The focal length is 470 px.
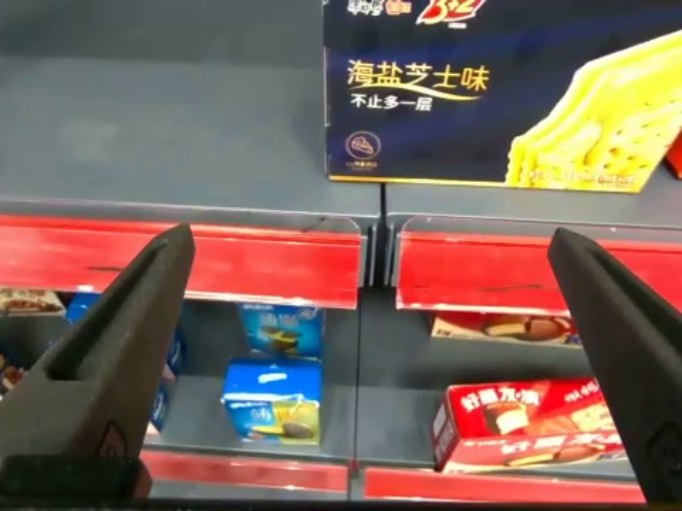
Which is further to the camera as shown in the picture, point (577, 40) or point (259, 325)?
point (259, 325)

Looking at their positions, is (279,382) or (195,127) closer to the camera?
(195,127)

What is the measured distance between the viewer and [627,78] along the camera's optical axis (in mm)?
191

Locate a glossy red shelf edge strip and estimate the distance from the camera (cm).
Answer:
[243, 263], 23.9 cm

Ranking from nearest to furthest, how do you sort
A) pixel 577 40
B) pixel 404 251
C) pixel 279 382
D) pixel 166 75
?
pixel 577 40, pixel 404 251, pixel 166 75, pixel 279 382

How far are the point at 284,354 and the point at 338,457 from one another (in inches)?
5.68

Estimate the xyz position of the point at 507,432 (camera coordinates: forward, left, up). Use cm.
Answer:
(47.6, -17.2, -18.2)

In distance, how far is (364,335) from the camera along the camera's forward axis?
65.5 cm

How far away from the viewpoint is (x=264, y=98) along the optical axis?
0.957ft

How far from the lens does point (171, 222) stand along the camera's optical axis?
9.33 inches

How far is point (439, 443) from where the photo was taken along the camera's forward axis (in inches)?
21.10

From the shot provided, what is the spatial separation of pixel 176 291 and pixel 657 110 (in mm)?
212

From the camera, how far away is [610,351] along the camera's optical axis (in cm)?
9.8

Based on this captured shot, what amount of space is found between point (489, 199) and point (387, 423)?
424mm

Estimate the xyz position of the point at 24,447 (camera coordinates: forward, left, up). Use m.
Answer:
(0.064, 0.044, -0.027)

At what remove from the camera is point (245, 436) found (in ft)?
1.841

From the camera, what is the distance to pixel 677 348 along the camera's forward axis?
85mm

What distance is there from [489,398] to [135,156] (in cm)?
41.5
